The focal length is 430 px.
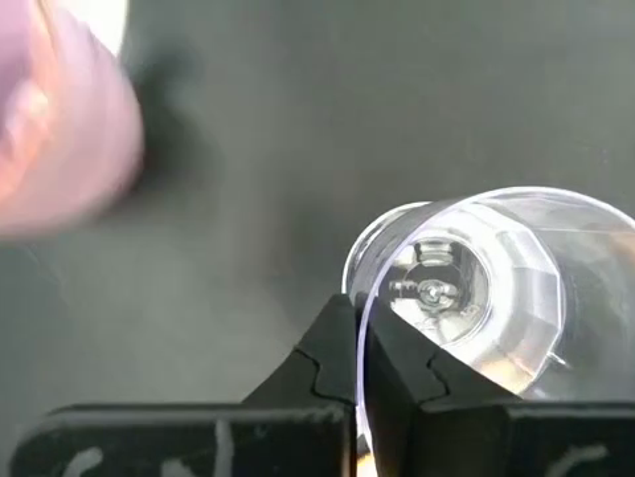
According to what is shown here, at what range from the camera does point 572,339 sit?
5.15 inches

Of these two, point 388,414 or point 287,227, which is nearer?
point 388,414

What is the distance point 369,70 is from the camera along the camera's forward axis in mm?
207

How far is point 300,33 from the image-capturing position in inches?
8.10

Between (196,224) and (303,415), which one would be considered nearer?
(303,415)

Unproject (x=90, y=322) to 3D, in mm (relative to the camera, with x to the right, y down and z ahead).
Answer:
(-108, 40, 202)

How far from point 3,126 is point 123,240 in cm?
6.7

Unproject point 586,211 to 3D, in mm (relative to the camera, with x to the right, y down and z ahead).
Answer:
(72, -7, 115)

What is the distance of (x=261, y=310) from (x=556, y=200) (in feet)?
0.448

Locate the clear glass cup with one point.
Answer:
(524, 298)

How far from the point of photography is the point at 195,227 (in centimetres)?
20.4

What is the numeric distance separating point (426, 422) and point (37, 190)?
109 mm

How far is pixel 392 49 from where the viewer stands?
0.207m

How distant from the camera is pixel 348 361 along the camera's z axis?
71 mm

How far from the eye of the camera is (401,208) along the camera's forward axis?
8.25 inches

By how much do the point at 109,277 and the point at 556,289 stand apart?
0.188 meters

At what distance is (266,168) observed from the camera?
0.675 feet

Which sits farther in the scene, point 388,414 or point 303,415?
point 388,414
